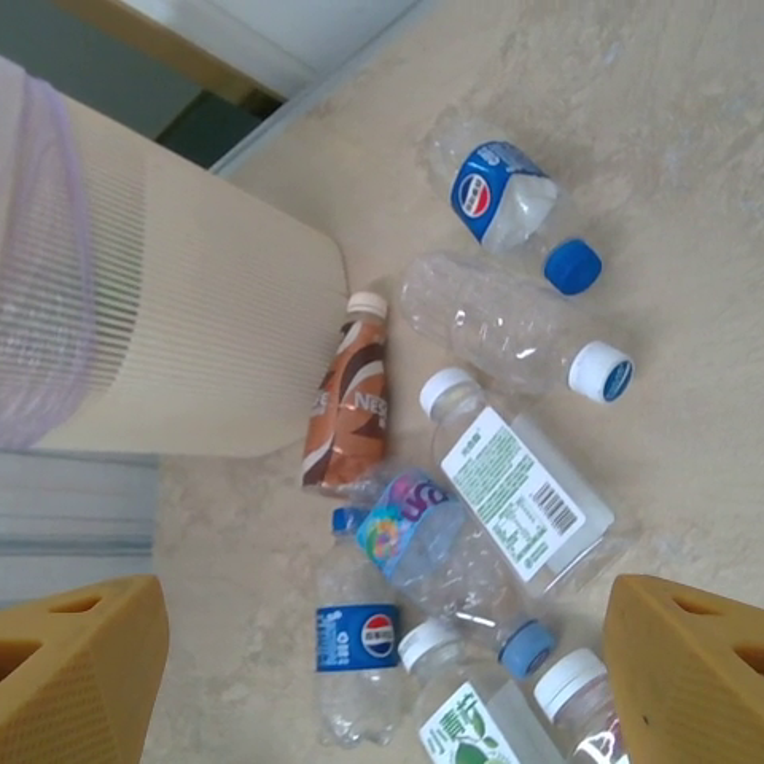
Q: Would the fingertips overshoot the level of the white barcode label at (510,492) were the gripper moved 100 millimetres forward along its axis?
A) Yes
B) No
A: B) No
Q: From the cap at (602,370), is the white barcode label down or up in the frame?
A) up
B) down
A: B) down
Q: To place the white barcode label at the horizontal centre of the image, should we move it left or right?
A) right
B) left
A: B) left
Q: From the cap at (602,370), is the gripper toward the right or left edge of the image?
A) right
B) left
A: B) left
